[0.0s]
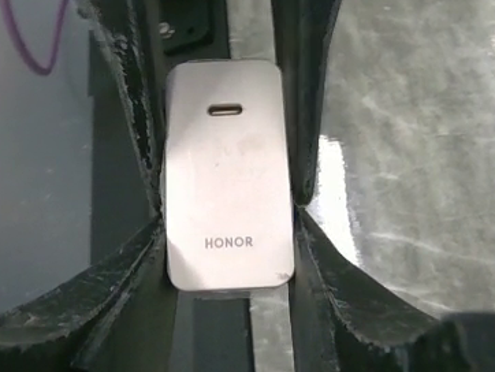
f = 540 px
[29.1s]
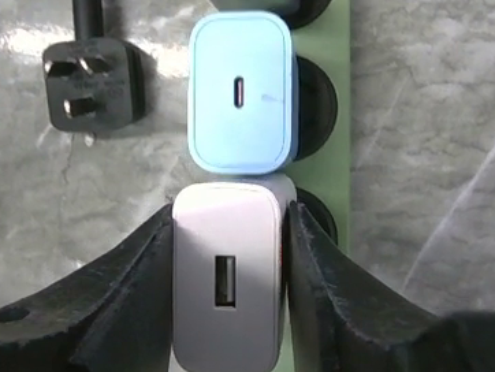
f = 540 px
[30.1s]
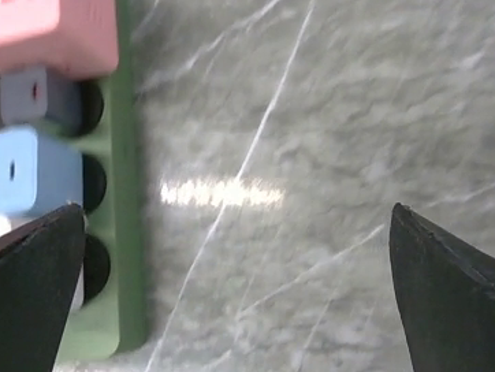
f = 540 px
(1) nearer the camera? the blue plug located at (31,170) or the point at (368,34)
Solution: the blue plug located at (31,170)
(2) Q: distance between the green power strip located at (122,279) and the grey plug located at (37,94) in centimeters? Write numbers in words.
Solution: eleven centimetres
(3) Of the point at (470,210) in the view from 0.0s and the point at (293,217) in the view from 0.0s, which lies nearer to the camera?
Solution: the point at (293,217) in the view from 0.0s
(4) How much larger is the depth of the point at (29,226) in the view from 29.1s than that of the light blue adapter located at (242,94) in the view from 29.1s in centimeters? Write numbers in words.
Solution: nine centimetres
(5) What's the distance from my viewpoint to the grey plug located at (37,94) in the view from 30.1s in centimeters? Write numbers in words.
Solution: twenty-seven centimetres
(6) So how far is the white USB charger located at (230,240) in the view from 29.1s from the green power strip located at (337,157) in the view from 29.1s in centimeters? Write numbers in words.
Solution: seven centimetres
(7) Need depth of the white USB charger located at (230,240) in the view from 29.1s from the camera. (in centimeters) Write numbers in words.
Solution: thirteen centimetres
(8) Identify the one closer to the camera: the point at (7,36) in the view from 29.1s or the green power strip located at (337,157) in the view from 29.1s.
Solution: the green power strip located at (337,157) in the view from 29.1s
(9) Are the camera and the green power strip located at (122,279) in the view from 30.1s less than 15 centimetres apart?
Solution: no
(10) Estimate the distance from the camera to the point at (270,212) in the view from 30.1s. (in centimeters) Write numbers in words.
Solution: thirty centimetres
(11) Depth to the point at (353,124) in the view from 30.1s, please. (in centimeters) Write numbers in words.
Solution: twenty-nine centimetres
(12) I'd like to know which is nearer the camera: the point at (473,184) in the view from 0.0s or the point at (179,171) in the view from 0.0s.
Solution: the point at (179,171) in the view from 0.0s
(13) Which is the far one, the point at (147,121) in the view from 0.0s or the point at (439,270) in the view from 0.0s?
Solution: the point at (439,270) in the view from 0.0s
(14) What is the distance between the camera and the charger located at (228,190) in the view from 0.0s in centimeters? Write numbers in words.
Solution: twelve centimetres
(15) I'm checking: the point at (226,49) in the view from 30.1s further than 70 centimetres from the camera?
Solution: no
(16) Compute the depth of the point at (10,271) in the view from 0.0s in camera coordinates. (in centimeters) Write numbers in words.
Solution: forty-three centimetres
